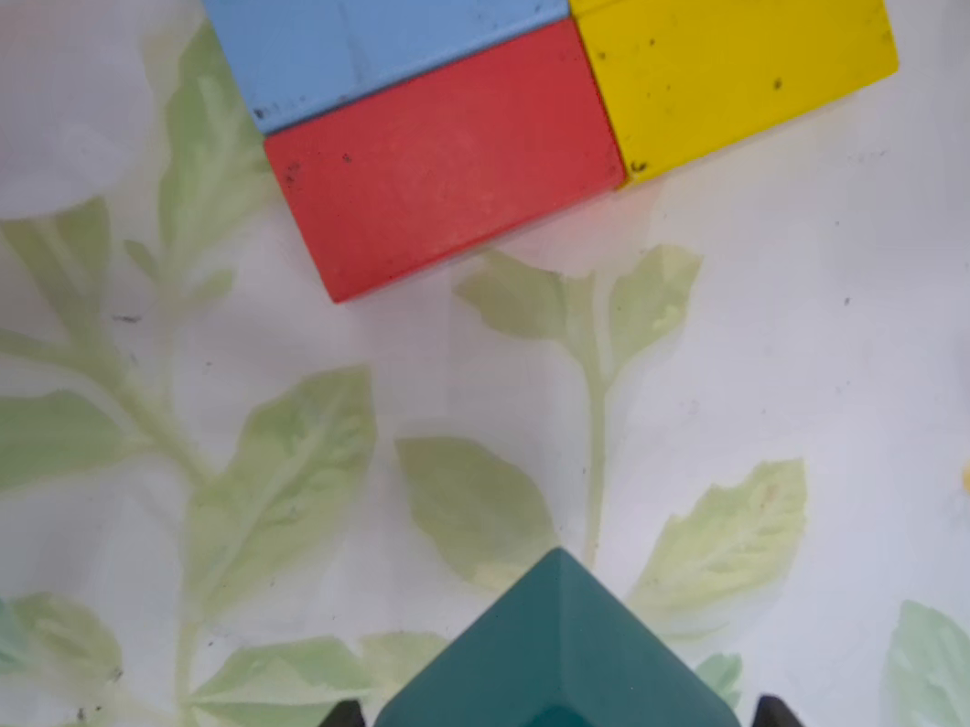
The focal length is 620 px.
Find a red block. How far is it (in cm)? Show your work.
Pixel: (482, 146)
Edges: (297, 222), (600, 102)
Size in pixels = √((600 − 297)² + (222 − 102)²) = 326 px
True size ≈ 6.0 cm
Depth = focal length × true size / size in pixels = 620 × 6.0 / 326 = 11.4 cm
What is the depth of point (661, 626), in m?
0.150
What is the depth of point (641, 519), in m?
0.145
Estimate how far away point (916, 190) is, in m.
0.144
